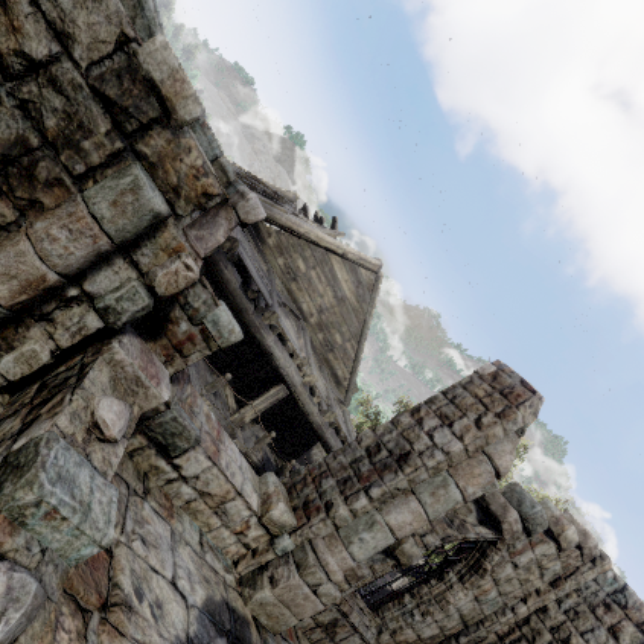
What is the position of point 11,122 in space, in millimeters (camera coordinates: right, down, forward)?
(-2230, -1407, 3523)

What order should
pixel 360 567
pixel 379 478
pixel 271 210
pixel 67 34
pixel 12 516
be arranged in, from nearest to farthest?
1. pixel 12 516
2. pixel 67 34
3. pixel 379 478
4. pixel 360 567
5. pixel 271 210

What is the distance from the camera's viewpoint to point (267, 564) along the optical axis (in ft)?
23.4

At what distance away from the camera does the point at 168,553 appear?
18.0 ft

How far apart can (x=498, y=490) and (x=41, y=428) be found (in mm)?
8655

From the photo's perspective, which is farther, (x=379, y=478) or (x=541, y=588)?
(x=541, y=588)

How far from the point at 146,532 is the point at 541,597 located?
881 cm

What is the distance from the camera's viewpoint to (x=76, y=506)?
3061 millimetres

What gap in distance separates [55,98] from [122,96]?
46 centimetres

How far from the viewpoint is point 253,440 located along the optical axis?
14.1 metres

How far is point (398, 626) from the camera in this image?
30.8ft

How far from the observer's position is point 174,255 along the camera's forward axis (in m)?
4.21

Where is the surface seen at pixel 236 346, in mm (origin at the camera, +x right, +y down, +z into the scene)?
(-2671, 828, 14981)

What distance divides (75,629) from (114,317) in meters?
2.53

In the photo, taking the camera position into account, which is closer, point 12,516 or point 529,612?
point 12,516

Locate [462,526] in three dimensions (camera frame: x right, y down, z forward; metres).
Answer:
(2.60, 3.85, 8.92)

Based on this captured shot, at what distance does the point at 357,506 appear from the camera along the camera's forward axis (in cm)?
724

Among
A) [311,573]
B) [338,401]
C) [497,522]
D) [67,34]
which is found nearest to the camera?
[67,34]

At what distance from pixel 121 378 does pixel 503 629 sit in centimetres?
1005

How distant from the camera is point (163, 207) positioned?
387 centimetres

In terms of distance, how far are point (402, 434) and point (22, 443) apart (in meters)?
5.88

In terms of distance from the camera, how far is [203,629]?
522cm

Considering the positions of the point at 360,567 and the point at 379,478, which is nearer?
the point at 379,478
